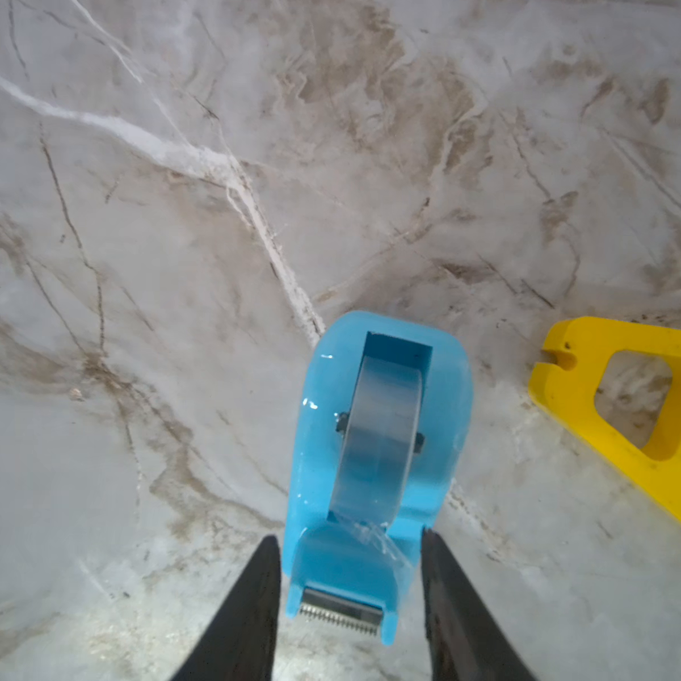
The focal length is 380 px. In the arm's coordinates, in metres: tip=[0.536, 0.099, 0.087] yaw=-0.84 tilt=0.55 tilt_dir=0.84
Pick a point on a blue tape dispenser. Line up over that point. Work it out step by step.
Blue tape dispenser: pixel (387, 389)
Spot straight below the gripper: (359, 525)
Offset right in the image ≈ 0.009 m
Offset up in the image ≈ 0.037 m
Image right, in the arm's axes = (cos(yaw), sin(yaw)) = (cos(-0.84), sin(-0.84)) = (0.667, -0.745)
Image up, in the arm's axes = (-sin(yaw), cos(yaw)) = (0.745, 0.667)
Move = offset right × image right + offset up × image up = 0.009 × (0.667, -0.745) + 0.037 × (0.745, 0.667) = (0.034, 0.018) m
Target = tip + move = (0.536, 0.099) + (0.034, 0.018) = (0.570, 0.117) m
Distance to move = √(0.034² + 0.018²) = 0.038 m
Lined up before moving (within 0.02 m)? 0.038 ≥ 0.02, so no
